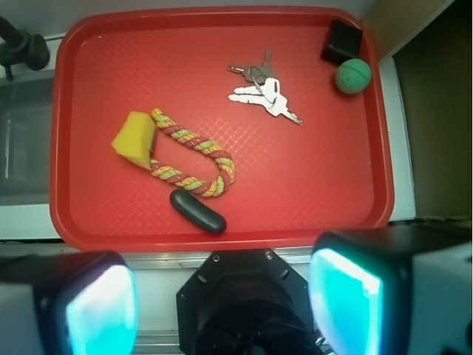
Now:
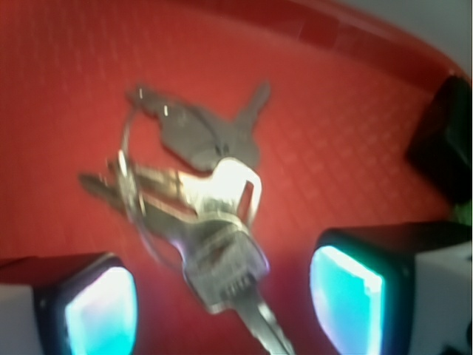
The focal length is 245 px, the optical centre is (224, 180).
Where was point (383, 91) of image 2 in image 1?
[310, 34]
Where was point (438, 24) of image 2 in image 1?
out of view
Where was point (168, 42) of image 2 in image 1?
[229, 44]
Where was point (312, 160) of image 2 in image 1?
[290, 69]
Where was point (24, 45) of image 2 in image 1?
[179, 63]
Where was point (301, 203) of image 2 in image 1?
[291, 83]
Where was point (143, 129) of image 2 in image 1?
[237, 78]
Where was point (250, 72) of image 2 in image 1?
[261, 46]
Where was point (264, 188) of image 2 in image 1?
[279, 83]
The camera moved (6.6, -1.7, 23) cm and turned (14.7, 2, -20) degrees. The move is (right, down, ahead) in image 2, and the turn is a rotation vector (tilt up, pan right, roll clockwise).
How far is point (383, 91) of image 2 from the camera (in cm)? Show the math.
In image 1: (310, 34)
Lens distortion: too large to triangulate
Depth by eye ~ 11.5 cm
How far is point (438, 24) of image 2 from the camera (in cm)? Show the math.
In image 1: out of view, so can't triangulate
Depth by eye ~ 10.5 cm
